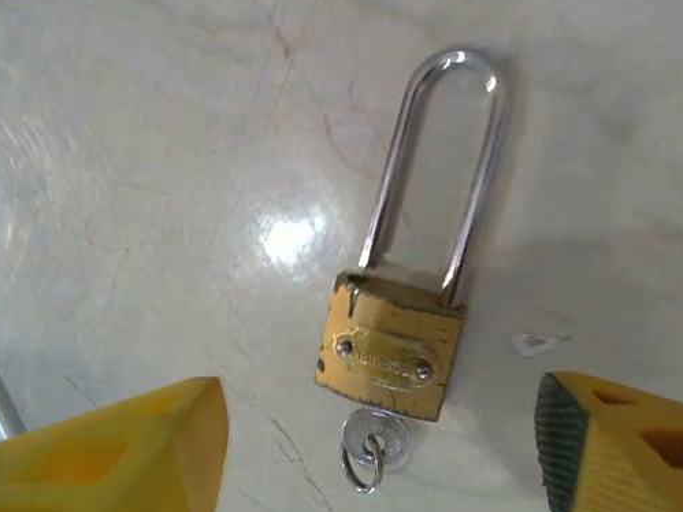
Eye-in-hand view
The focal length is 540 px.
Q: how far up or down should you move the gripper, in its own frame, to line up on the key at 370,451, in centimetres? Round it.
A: down by 4 centimetres
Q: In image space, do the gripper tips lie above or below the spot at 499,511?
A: above
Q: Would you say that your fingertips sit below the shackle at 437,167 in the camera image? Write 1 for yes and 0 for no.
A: 1
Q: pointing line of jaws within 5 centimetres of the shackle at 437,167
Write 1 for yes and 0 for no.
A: 1
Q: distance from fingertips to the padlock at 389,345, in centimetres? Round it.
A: 2 centimetres
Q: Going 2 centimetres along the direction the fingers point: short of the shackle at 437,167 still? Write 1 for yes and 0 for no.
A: 1
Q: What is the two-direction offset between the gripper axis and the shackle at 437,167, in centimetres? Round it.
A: right by 1 centimetre, up by 3 centimetres
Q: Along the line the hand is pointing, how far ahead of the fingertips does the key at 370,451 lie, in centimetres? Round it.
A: 2 centimetres
